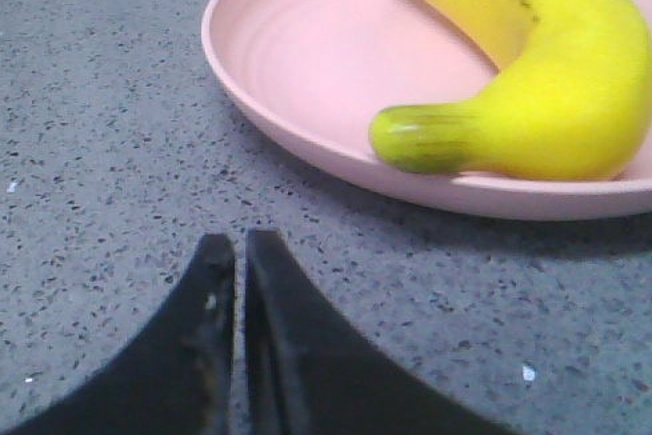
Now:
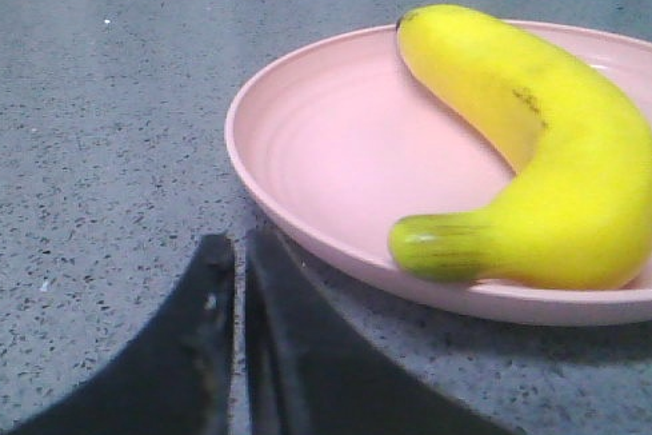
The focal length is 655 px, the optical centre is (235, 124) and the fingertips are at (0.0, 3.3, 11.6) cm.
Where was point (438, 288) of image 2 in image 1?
[418, 181]
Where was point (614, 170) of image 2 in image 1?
[607, 61]
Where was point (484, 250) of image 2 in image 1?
[469, 140]
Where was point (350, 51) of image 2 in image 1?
out of view
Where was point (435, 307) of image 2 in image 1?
[414, 203]
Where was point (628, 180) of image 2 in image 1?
[622, 71]
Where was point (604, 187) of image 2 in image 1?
[597, 78]
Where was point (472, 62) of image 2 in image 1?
out of view
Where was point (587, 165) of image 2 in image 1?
[580, 57]
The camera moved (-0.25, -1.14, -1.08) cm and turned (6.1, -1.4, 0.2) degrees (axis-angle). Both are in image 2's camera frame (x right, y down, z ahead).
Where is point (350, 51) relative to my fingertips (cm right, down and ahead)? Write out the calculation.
Match in image 1: out of view, so can't triangulate
Depth ≈ 33.4 cm
Right of the camera = (x - centre x) · depth / focal length = (350 - 235) · 33.4 / 655 = 5.9 cm
Down from the camera = (y - centre y) · depth / focal length = (51 - 124) · 33.4 / 655 = -3.7 cm
Offset = (right, down, depth) - fingertips = (5.9, -3.7, 33.4) - (0.0, 3.3, 11.6) = (5.9, -7.0, 21.8) cm
Would the fingertips close on that exact spot? no
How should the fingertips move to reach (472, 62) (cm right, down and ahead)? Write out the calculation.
Match in image 1: out of view, so can't triangulate
Depth ≈ 27.3 cm
Right of the camera = (x - centre x) · depth / focal length = (472 - 235) · 27.3 / 655 = 9.9 cm
Down from the camera = (y - centre y) · depth / focal length = (62 - 124) · 27.3 / 655 = -2.6 cm
Offset = (right, down, depth) - fingertips = (9.9, -2.6, 27.3) - (0.0, 3.3, 11.6) = (9.9, -5.9, 15.7) cm
Would the fingertips close on that exact spot? no
